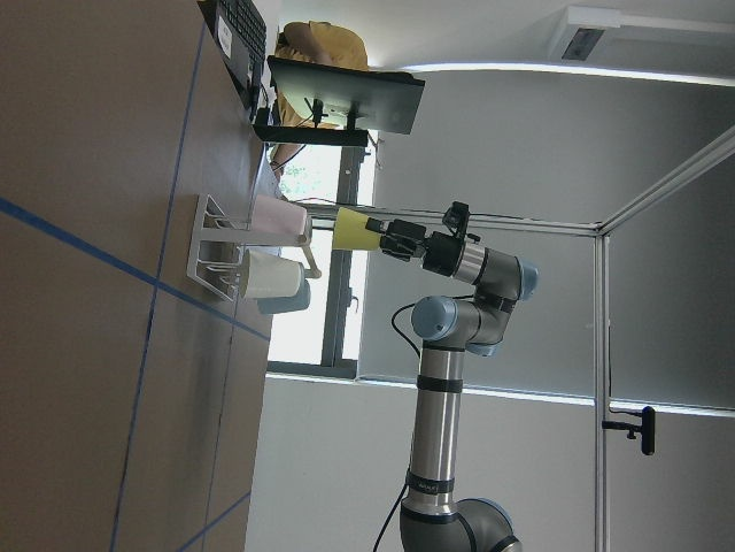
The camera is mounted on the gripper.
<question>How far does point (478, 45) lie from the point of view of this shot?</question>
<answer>2.80 m</answer>
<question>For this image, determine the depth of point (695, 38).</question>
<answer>2.49 m</answer>
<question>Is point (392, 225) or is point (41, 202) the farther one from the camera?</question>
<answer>point (392, 225)</answer>
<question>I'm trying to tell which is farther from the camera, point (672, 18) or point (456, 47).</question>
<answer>point (456, 47)</answer>
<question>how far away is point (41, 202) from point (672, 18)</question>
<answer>2.81 m</answer>
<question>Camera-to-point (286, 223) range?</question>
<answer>0.85 m</answer>
